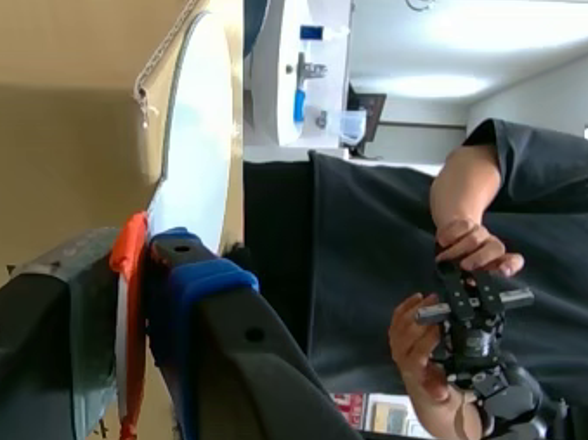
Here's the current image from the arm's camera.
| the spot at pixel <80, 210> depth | 12 cm |
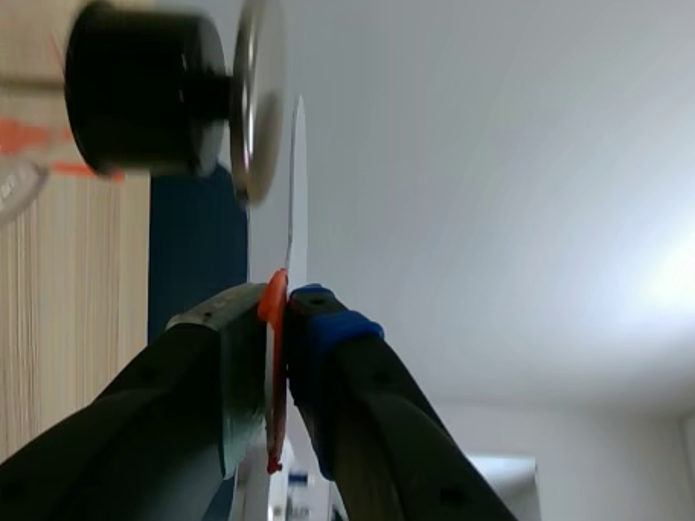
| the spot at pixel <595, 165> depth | 142 cm |
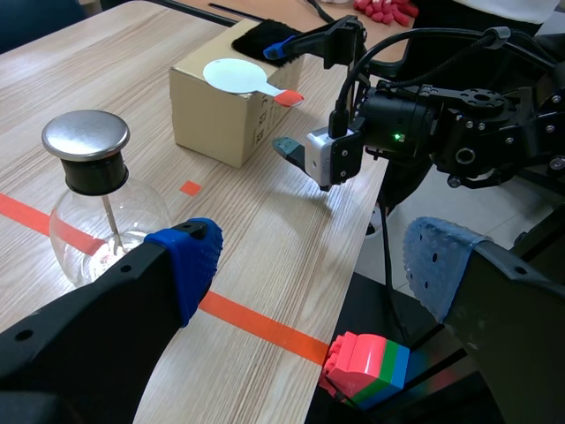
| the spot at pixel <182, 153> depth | 44 cm |
